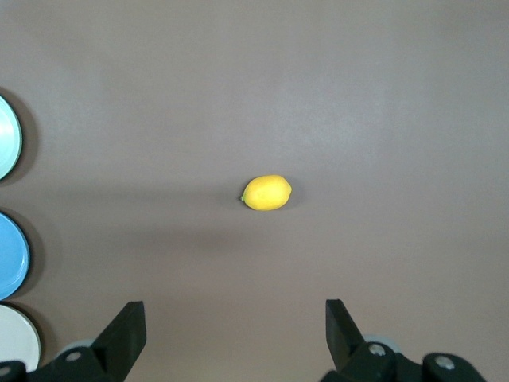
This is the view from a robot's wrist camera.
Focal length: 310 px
Scanning this image left to right, as in English, would you reach the round blue plate at pixel (14, 254) before or after the centre?
before
If you push the round blue plate at pixel (14, 254) toward the centre of the photo, on which side of it are you, left or right?
left
